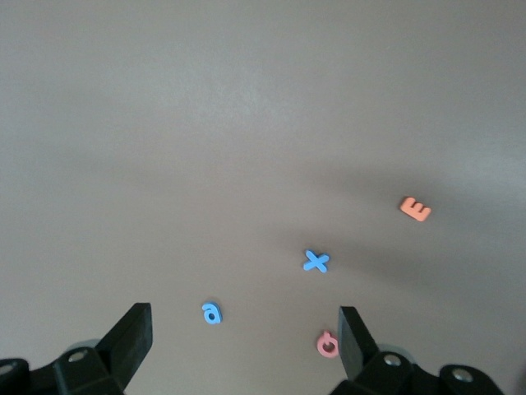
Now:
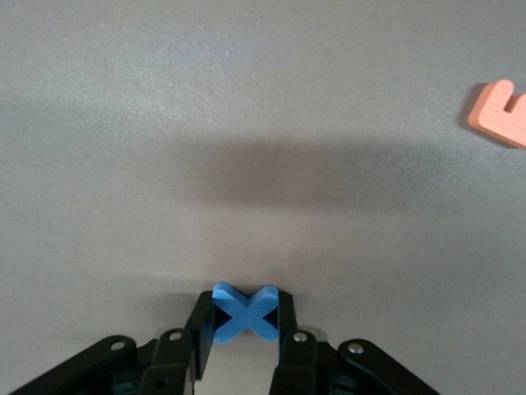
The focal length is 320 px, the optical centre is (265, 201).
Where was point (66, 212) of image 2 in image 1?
[260, 214]
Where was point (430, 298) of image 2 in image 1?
[381, 267]
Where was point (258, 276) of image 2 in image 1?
[320, 247]
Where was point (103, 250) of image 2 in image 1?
[269, 228]
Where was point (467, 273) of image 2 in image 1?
[395, 260]
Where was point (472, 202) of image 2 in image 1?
[400, 234]
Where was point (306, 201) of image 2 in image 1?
[341, 224]
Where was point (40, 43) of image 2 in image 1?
[266, 162]
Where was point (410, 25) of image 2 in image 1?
[384, 174]
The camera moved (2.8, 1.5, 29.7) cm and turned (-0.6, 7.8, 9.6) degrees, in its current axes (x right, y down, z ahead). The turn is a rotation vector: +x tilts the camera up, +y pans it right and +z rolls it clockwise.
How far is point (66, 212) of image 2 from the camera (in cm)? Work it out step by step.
Match in image 1: (260, 214)
Lens distortion: small
Without the rotation = (260, 214) rotated by (0.6, -7.8, -9.6) degrees = (218, 215)
Shift in x = 218 - 66 = 152 px
Pixels from centre = 218 - 265 = -47 px
Depth = (focal length * move right - pixels from centre * move ahead) / shift = (320 * 2.8 - (-47) * 29.7) / 152 = (896 - (-1395.9)) / 152 = 2291.9 / 152 = 15.1 cm
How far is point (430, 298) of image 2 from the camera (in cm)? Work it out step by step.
Match in image 1: (381, 267)
Lens distortion: small
Without the rotation = (381, 267) rotated by (0.6, -7.8, -9.6) degrees = (342, 245)
Shift in x = 342 - 430 = -88 px
Pixels from centre = 342 - 265 = 77 px
Depth = (focal length * move right - pixels from centre * move ahead) / shift = (320 * 2.8 - 77 * 29.7) / (-88) = (896 - 2286.9) / (-88) = -1390.9 / (-88) = 15.8 cm
